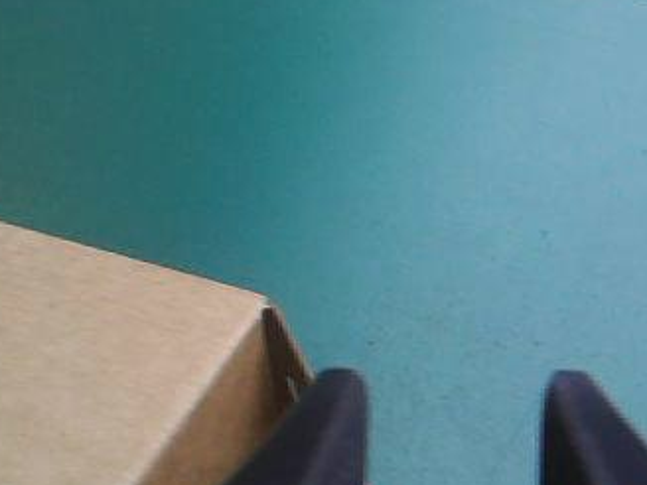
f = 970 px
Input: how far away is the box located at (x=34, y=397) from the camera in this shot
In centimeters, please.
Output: 25.3cm
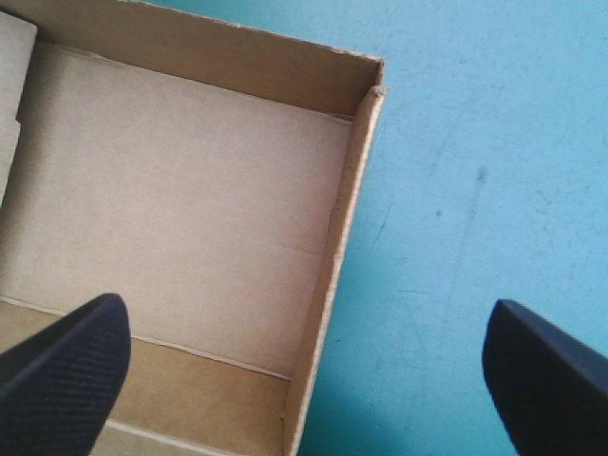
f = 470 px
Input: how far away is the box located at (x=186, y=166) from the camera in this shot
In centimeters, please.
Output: 31.9cm
